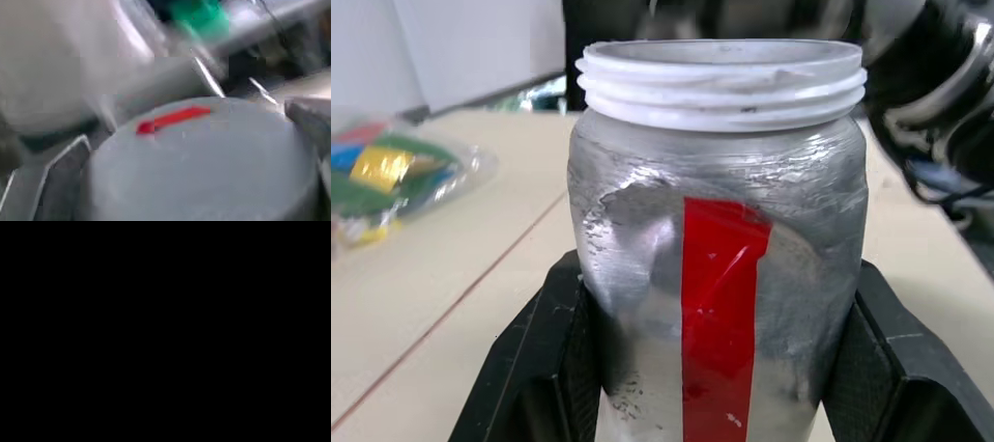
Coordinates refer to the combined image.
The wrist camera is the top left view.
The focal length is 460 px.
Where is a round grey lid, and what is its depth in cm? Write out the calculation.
Pixel: (200, 188)
Edge pixels: (83, 197), (317, 197)
Size in the image = 317 - 83 = 234 px
True size ~ 4.1 cm
Depth = focal length * true size / size in the image = 460 * 4.1 / 234 = 8.1 cm
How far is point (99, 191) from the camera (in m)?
0.085
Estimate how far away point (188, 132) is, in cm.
9.8
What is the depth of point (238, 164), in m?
0.084
